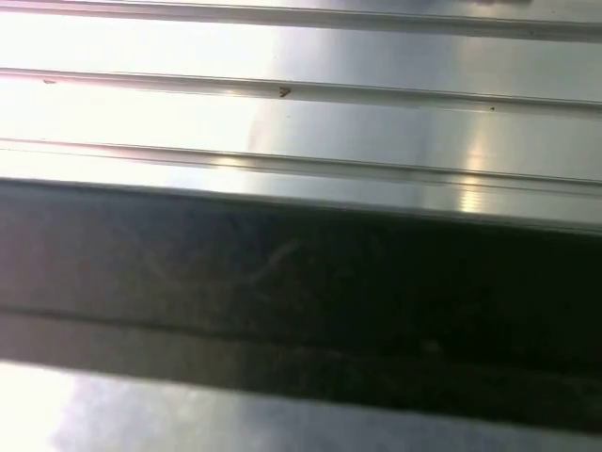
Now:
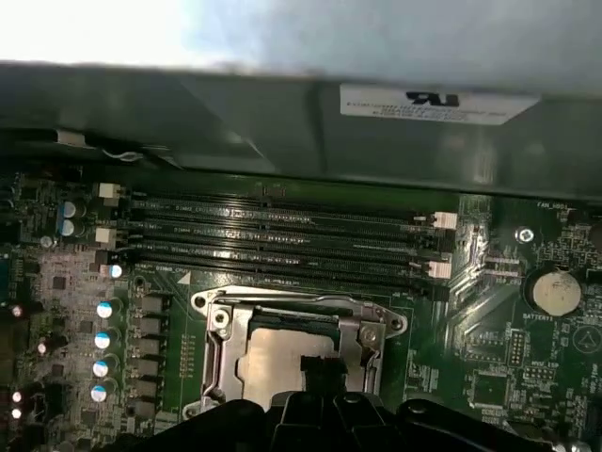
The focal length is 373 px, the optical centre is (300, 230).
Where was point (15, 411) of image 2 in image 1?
out of view
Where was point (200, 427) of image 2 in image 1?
on the gripper
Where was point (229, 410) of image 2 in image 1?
on the gripper
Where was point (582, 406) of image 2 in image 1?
out of view
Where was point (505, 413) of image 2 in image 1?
out of view
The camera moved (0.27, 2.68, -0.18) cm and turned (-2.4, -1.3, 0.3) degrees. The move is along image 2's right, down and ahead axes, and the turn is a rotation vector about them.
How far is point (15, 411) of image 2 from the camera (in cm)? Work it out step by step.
Match in image 1: out of view, so can't triangulate
Estimated depth ≈ 18.1 cm
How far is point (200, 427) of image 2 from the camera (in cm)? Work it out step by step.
Match in image 1: it moves with the camera, so can't triangulate
Estimated depth ≈ 9.5 cm
